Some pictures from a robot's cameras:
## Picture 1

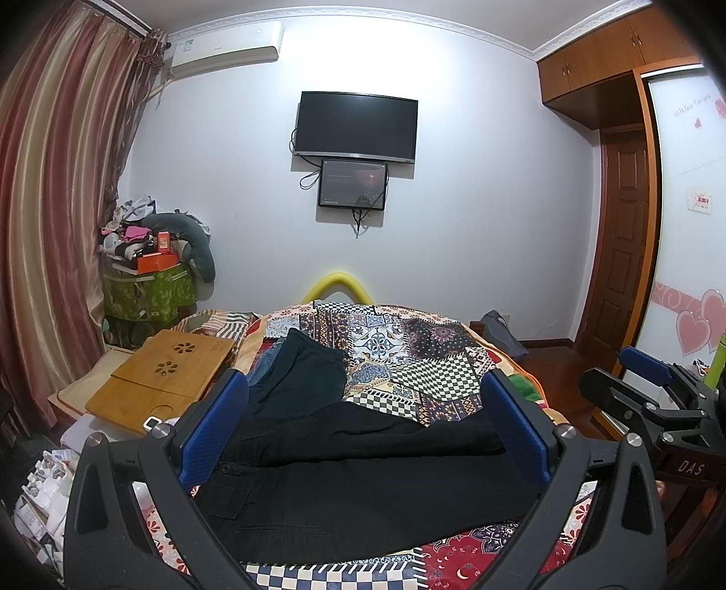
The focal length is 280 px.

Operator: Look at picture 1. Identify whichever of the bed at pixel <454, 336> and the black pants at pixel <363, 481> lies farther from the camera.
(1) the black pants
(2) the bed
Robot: 2
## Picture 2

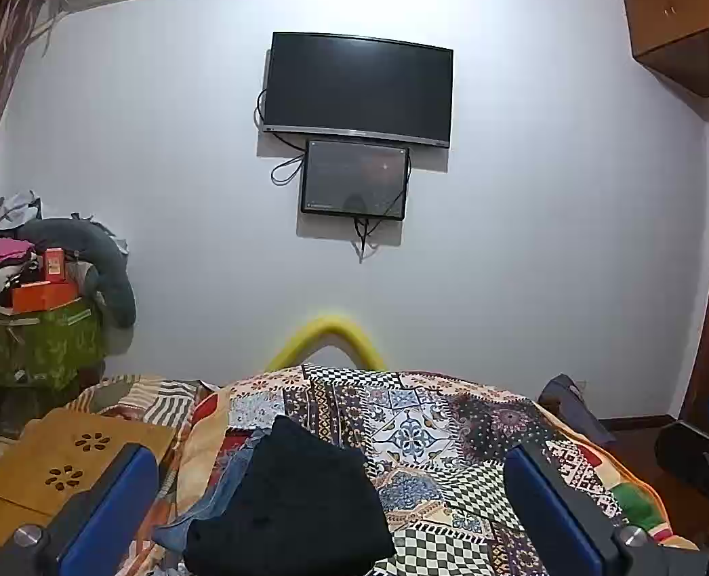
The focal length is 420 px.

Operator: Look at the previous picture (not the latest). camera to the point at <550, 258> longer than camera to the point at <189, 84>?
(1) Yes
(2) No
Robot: 1
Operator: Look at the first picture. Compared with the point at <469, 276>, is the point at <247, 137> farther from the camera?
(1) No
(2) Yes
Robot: 1
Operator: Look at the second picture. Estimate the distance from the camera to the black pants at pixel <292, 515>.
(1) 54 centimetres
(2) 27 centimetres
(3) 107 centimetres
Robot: 1
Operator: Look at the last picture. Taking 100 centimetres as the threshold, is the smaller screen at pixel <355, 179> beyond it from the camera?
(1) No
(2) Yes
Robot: 2
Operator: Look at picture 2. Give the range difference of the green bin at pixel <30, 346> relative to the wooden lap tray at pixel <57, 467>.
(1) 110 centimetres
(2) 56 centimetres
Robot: 2
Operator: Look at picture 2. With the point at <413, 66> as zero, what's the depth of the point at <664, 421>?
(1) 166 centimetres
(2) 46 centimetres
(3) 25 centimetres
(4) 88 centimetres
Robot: 2
